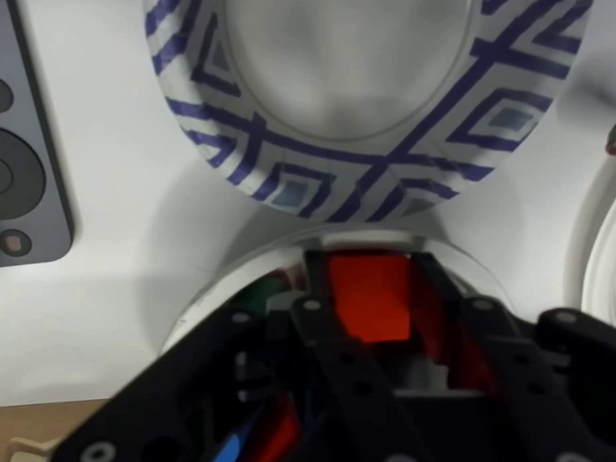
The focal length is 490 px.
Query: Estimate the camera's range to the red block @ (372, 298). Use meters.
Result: 0.165 meters
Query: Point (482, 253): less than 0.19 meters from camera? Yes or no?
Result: No
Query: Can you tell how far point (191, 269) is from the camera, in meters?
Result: 0.224 meters
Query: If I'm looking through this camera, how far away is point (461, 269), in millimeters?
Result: 187 millimeters
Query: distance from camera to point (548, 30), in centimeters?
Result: 17.7 centimeters
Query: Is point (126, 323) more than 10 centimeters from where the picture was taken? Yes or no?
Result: Yes
